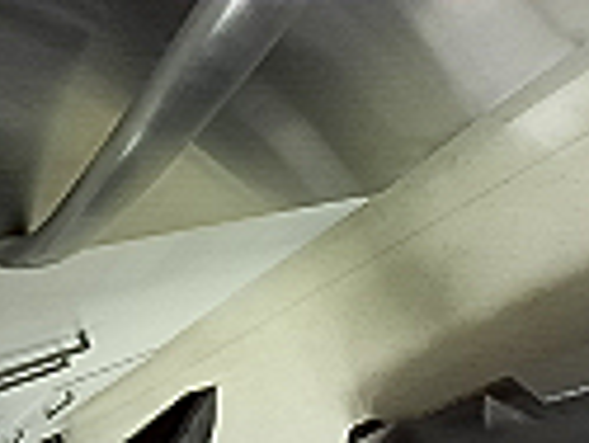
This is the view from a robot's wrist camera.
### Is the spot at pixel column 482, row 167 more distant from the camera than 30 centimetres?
Yes

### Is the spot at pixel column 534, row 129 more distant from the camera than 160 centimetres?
No

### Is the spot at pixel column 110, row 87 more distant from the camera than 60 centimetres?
No

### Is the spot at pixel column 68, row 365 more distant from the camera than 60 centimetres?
Yes

